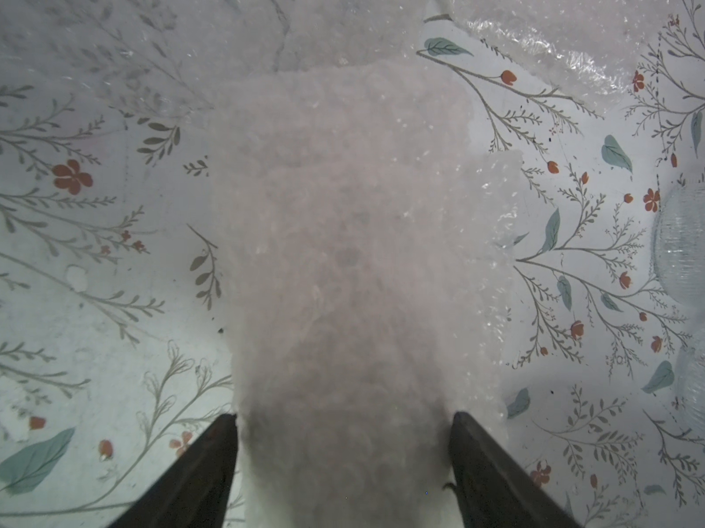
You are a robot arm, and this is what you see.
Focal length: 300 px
**Question:** For this image, determine the depth of pixel x=104, y=473.
[A] 13.5 cm [B] 47.1 cm [C] 25.2 cm
**Answer:** A

**Question:** between pixel x=246, y=24 and pixel x=608, y=25 which is further from camera
[A] pixel x=246, y=24 [B] pixel x=608, y=25
**Answer:** B

**Question:** Estimate depth: pixel x=165, y=136.
[A] 13.8 cm [B] 7.0 cm
**Answer:** A

**Question:** What depth would a depth sensor at the camera report for pixel x=209, y=78?
[A] 51.3 cm [B] 26.9 cm [C] 14.2 cm [D] 7.4 cm
**Answer:** C

**Question:** How far off is pixel x=77, y=435 from whoever took this picture?
[A] 7.6 cm [B] 13.3 cm
**Answer:** B

**Question:** How far away does pixel x=48, y=276 sit from the point where this was shot?
[A] 13.0 cm [B] 6.3 cm [C] 3.1 cm
**Answer:** A

**Question:** Distance, pixel x=209, y=78 to pixel x=48, y=276?
[A] 7.8 cm [B] 11.0 cm
**Answer:** B

